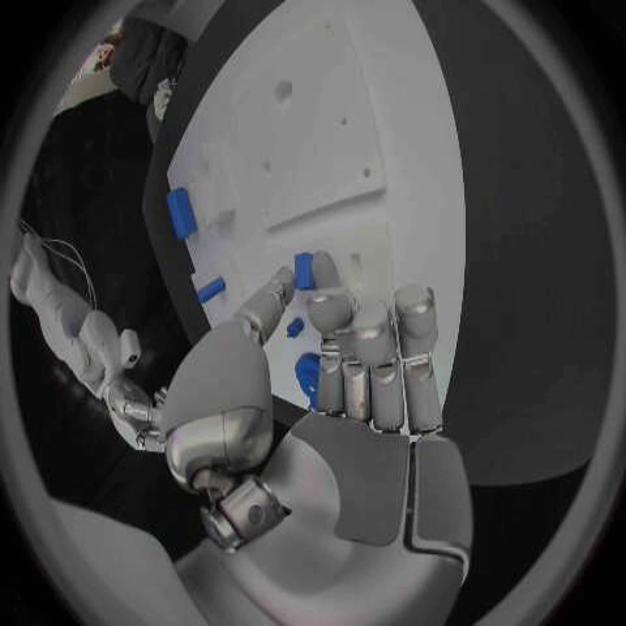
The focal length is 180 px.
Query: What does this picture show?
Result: A grey robot hand reaches over a white surface with several blue pieces on it, and another robotic arm is visible on the left.
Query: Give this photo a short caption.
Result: Robot hand reaching for blue pieces
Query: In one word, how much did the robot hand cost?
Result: Unknown
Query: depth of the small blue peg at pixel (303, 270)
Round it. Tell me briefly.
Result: Close to 0.13 m.
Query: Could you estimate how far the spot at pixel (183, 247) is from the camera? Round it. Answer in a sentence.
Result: It's 0.31 m away.
